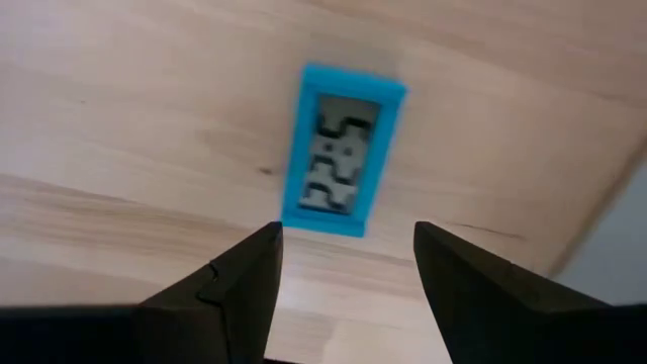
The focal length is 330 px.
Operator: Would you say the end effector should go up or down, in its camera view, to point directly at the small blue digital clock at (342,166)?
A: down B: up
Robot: B: up
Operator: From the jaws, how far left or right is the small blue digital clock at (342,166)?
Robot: 0.003m left
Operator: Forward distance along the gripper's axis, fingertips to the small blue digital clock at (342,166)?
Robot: 0.023m
